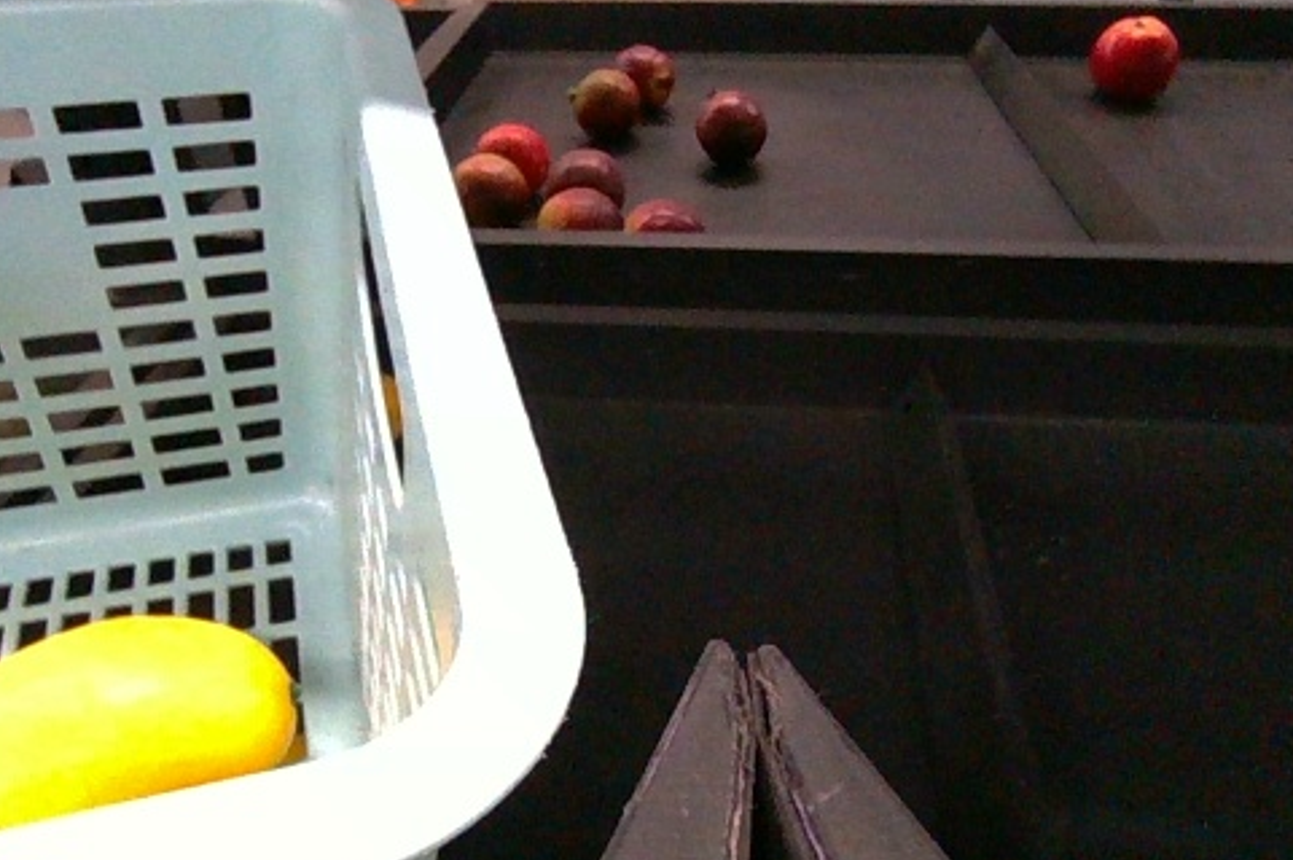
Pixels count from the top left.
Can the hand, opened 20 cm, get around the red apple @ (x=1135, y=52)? Yes.
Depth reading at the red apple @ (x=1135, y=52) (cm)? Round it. 125
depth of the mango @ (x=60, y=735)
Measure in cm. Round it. 28
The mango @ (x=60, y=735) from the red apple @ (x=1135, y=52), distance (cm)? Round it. 133
